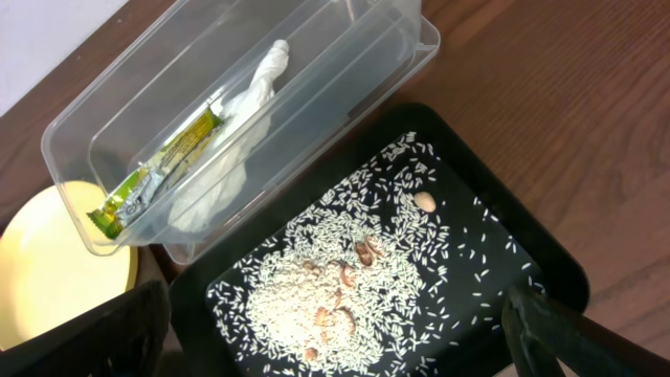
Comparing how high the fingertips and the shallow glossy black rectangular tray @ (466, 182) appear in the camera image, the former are lower.
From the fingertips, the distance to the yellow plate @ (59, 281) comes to 39.7 cm.
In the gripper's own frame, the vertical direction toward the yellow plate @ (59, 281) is down.
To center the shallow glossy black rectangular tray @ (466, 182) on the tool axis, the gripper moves 10.8 cm right and 4.0 cm down.
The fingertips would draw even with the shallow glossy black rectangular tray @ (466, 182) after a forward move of 18.0 cm.
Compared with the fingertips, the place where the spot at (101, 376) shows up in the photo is lower.
